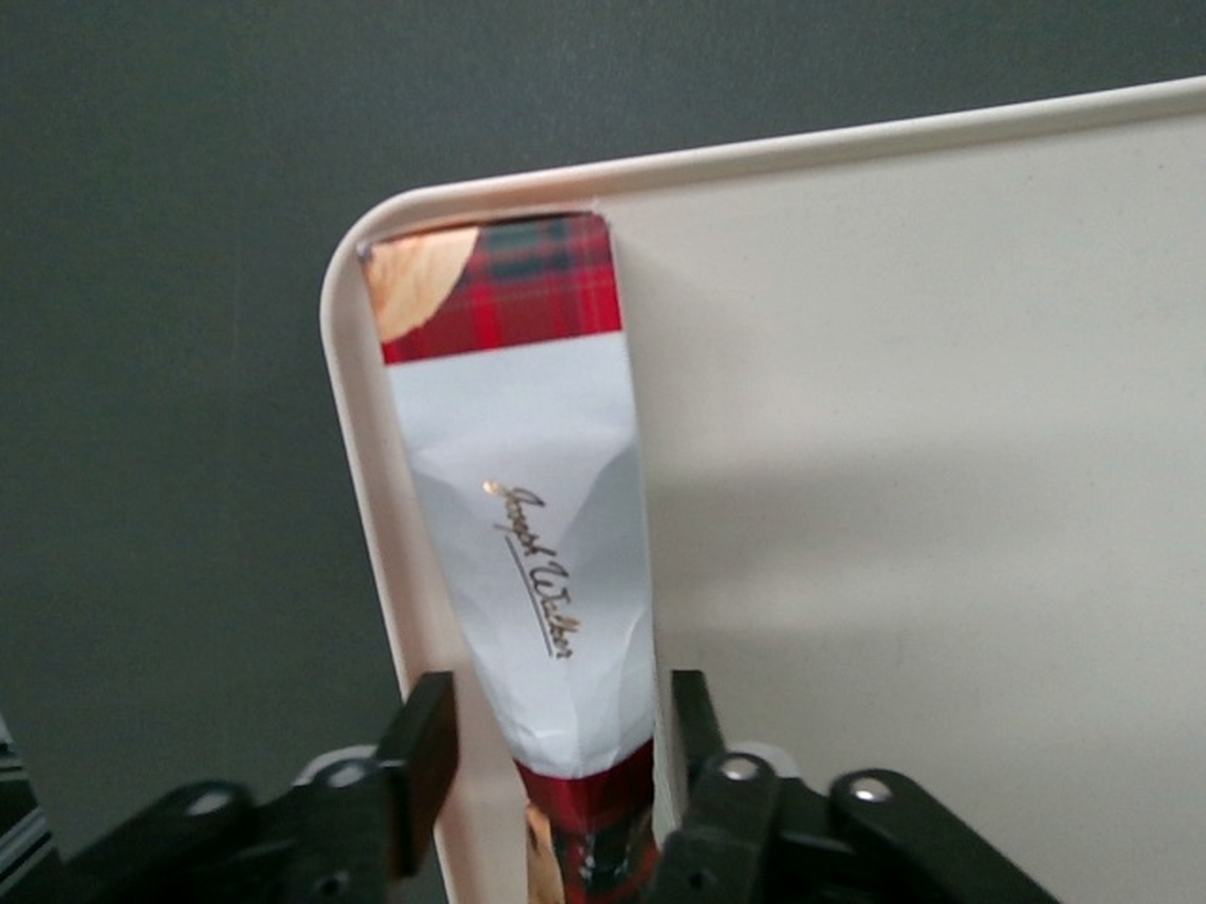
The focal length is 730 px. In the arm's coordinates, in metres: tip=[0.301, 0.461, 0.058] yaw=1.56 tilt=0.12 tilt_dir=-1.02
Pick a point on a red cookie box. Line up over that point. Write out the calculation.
Red cookie box: pixel (530, 547)
Going straight down, the gripper lands at: (554, 695)
Gap right in the image: about 0.002 m
Gap up in the image: about 0.043 m
Image right, in the arm's axes = (cos(yaw), sin(yaw)) = (cos(1.56), sin(1.56)) = (0.011, 1.000)
Image up, in the arm's axes = (-sin(yaw), cos(yaw)) = (-1.000, 0.011)
Move = gap right * image right + gap up * image up = 0.002 * (0.011, 1.000) + 0.043 * (-1.000, 0.011) = (-0.043, 0.002) m
Target = tip + move = (0.301, 0.461) + (-0.043, 0.002) = (0.258, 0.463) m
Distance to move = sqrt((-0.043)^2 + 0.002^2) = 0.043 m
Lined up before the move (within 0.02 m)? 0.043 >= 0.02, so no
